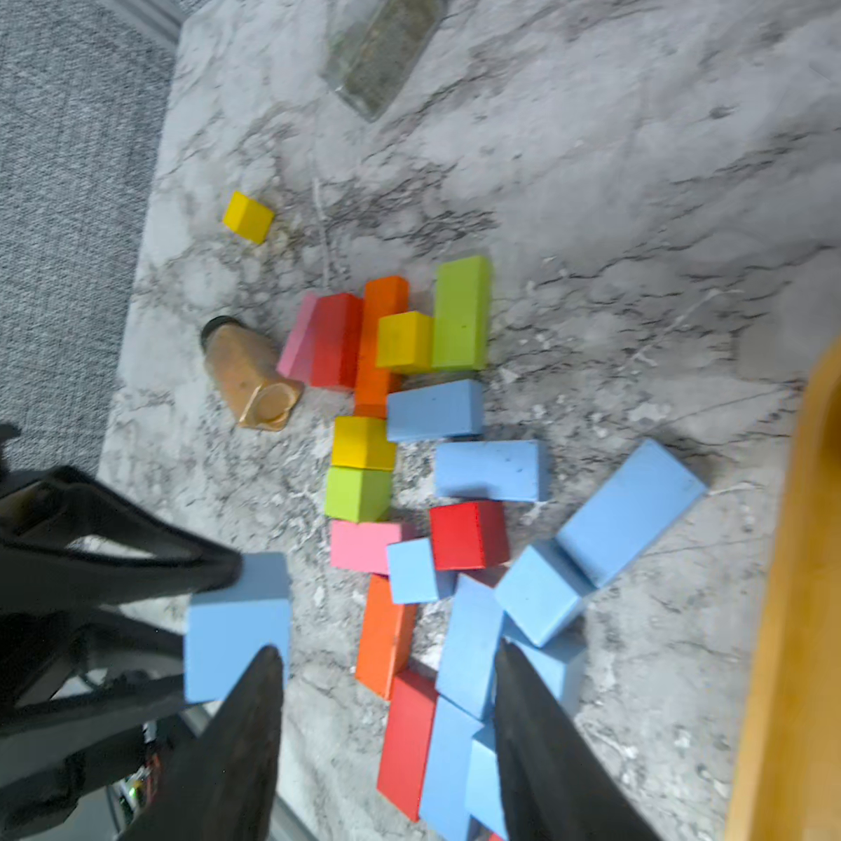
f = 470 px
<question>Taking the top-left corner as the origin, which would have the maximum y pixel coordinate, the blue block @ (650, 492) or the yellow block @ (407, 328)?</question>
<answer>The blue block.</answer>
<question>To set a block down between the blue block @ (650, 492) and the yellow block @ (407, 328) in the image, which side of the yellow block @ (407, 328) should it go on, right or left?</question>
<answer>Right.</answer>
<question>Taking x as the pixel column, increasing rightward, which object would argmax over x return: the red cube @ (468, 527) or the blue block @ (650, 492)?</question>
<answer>The blue block.</answer>
